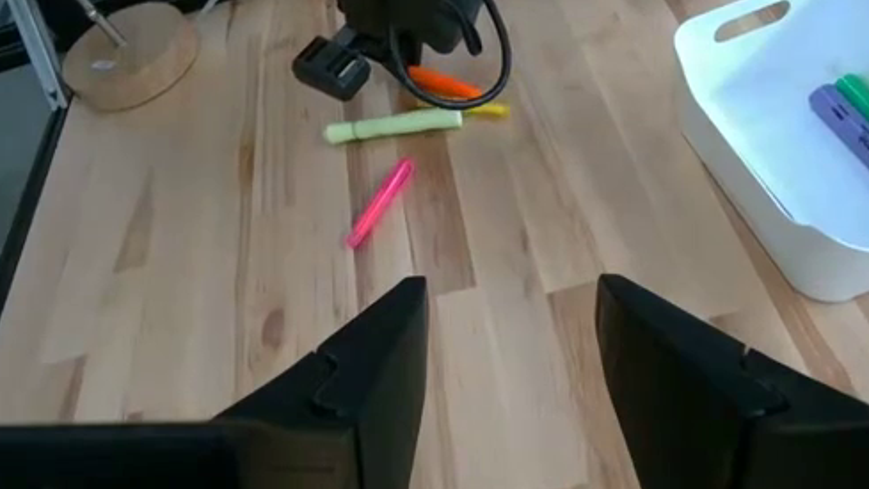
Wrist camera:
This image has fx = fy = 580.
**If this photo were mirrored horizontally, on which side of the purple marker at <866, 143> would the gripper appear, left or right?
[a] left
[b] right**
b

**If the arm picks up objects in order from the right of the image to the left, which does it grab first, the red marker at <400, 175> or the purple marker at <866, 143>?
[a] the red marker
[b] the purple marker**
b

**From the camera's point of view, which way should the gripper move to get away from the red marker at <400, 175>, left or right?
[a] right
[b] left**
a

